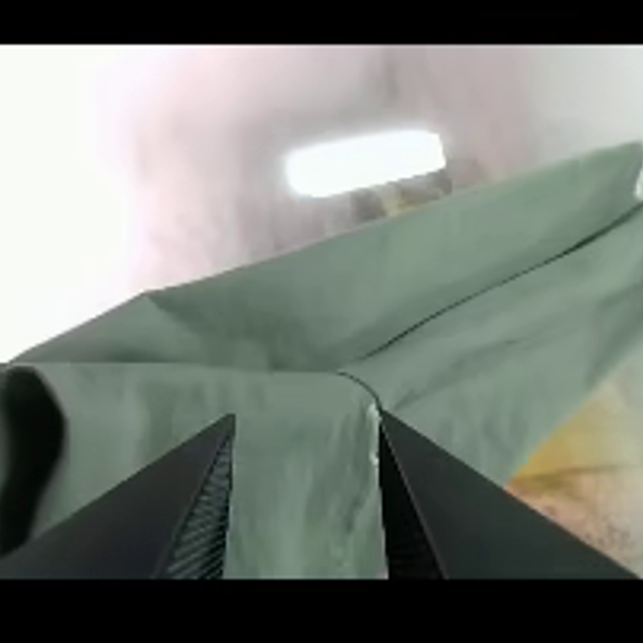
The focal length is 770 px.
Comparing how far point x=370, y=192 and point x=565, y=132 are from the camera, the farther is point x=565, y=132.
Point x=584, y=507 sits 24 in from the camera.
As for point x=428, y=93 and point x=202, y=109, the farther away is point x=428, y=93.
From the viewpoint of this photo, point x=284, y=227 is 16 in away.
